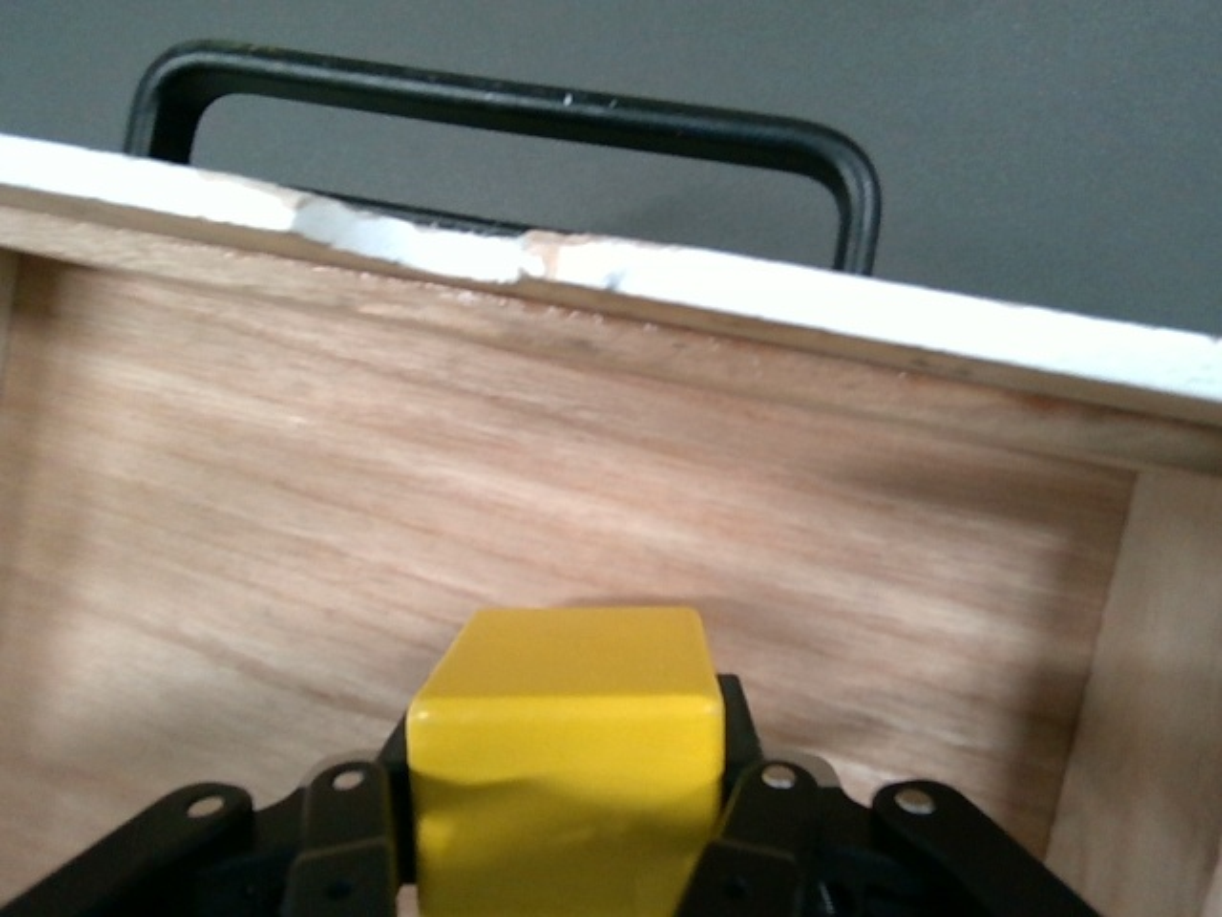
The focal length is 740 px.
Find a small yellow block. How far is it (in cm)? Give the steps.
Location: (566, 726)
Opposite edges: (409, 762), (722, 762)
Apparent size = 722 - 409 = 313 px
Real size: about 4.7 cm
Depth = focal length * real size / apparent size = 740 * 4.7 / 313 = 11.1 cm
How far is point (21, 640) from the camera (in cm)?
20.3
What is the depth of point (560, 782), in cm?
11.2
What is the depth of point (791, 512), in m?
0.174
